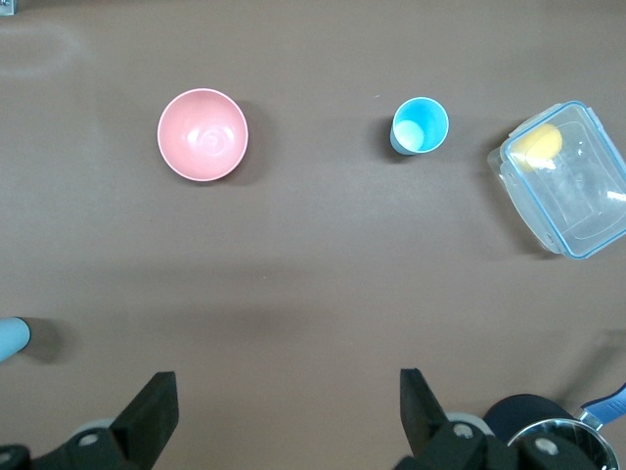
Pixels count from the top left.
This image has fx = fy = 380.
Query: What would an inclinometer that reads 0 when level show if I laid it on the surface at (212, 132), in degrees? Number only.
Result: 8
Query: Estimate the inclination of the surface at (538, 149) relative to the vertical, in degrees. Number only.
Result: 81
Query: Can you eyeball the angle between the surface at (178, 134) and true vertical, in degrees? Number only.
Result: 48
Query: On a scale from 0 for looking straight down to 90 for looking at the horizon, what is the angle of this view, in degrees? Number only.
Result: 3
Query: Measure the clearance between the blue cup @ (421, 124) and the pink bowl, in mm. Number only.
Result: 213
